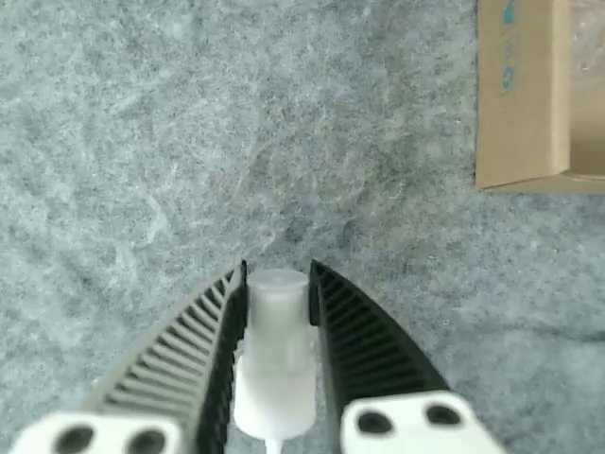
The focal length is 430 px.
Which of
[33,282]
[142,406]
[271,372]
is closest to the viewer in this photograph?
[142,406]

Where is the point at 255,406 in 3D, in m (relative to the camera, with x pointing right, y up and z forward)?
(-0.014, -0.053, 0.128)

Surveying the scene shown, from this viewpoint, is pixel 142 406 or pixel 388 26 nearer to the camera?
pixel 142 406

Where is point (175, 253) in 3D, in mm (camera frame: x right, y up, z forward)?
(-51, -9, 170)

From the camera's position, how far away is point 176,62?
0.580 feet

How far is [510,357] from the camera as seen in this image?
0.17 metres

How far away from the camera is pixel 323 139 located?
0.579 feet

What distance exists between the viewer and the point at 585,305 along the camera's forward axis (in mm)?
175

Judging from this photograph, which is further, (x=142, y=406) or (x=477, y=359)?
(x=477, y=359)

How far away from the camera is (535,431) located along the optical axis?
17.1 cm

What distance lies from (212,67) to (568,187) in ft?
0.48

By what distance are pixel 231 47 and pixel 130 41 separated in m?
0.04

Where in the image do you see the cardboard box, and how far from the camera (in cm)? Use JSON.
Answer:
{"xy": [522, 105], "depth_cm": 14.9}

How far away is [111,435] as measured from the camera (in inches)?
2.76

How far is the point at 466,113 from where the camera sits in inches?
7.07

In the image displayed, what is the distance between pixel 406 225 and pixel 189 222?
88 millimetres

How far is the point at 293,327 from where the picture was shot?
0.13 m

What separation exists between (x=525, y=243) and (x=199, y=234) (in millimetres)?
133
